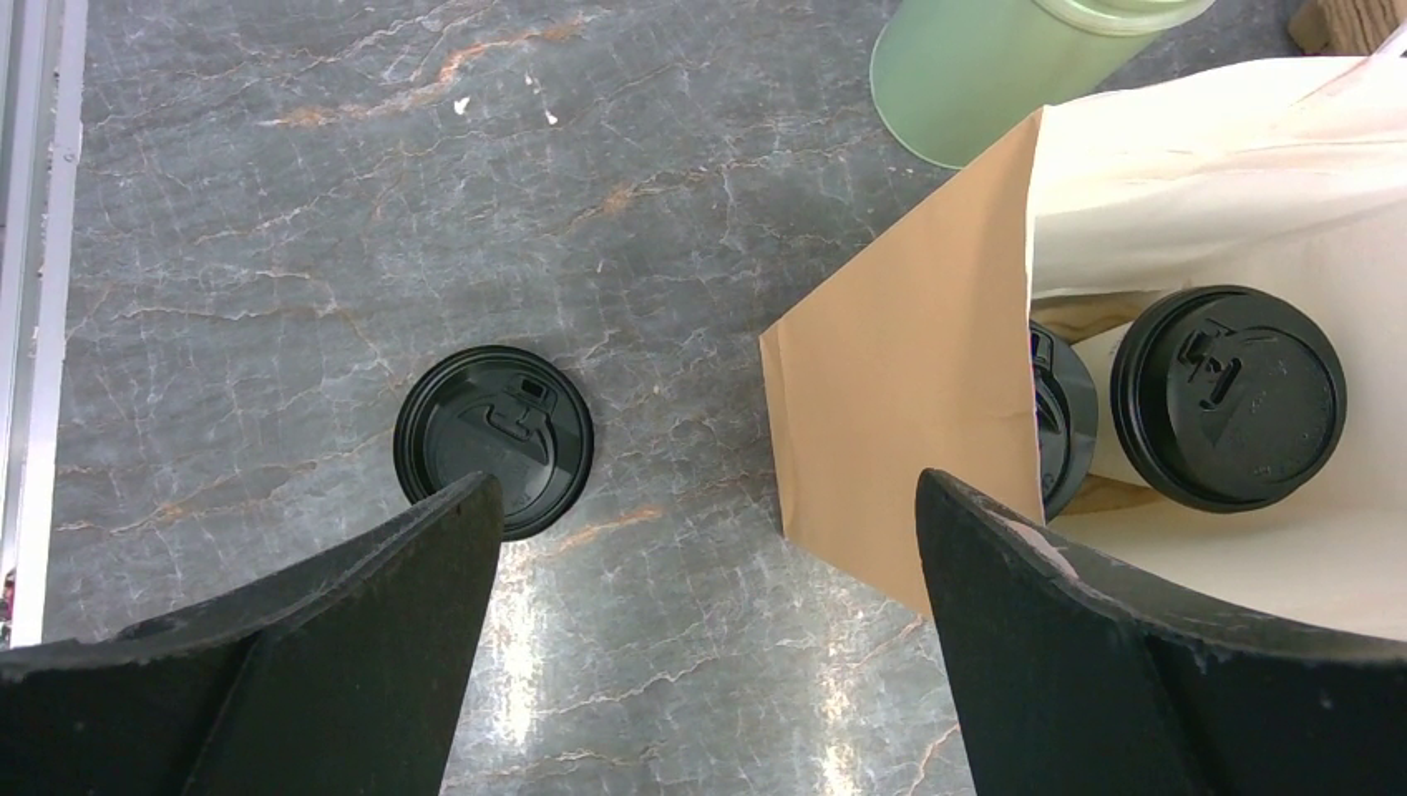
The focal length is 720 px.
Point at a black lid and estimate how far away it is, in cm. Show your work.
Pixel: (1228, 390)
Edge pixels: (1227, 287), (1227, 511)
Apparent size = 511 − 287 = 224 px
True size ≈ 8.5 cm
Distance = focal length × true size / apparent size = 720 × 8.5 / 224 = 27.3 cm
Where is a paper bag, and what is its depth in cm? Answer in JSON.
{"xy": [1218, 178], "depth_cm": 18.9}
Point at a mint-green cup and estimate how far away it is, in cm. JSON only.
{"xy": [979, 58], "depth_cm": 32.6}
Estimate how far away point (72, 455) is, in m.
0.344
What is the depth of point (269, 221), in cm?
36.4
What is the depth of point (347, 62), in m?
0.376
